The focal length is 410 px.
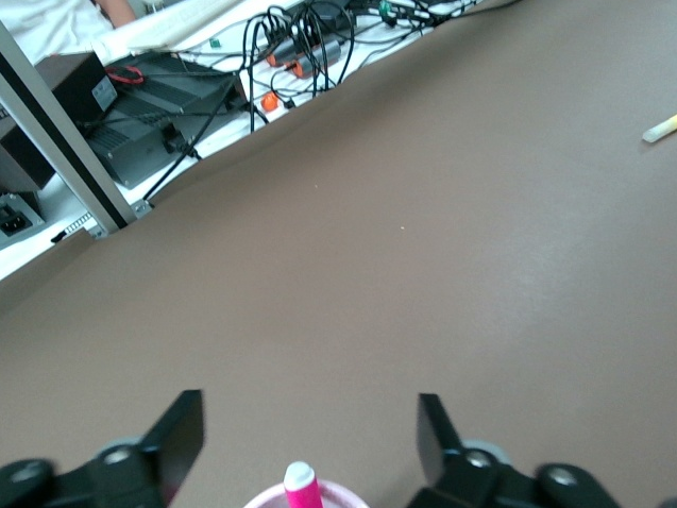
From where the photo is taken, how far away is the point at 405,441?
0.313 metres

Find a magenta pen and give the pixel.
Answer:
(301, 488)

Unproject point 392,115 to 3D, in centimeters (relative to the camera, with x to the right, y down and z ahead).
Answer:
(8.0, -20.5, 60.8)

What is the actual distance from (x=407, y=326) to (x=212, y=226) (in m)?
0.273

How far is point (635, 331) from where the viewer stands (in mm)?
341

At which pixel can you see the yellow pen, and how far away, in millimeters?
(660, 129), 485 millimeters

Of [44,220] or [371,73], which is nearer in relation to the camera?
[44,220]

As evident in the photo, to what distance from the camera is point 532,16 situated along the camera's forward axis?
0.754 m

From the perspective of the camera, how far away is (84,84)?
1.960 ft

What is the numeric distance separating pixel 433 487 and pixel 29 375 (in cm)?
45.8

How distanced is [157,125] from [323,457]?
50.8 centimetres

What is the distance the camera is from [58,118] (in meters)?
0.409

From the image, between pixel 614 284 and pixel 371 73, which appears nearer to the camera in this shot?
pixel 614 284

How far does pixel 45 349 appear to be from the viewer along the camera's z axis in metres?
0.423

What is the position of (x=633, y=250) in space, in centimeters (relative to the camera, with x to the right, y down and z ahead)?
(28.6, -0.4, 39.2)

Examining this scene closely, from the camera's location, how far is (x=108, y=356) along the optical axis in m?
0.405

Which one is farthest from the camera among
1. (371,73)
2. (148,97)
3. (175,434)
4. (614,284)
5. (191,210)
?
(371,73)

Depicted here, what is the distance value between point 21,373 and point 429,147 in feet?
1.731

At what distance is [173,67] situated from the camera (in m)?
0.714
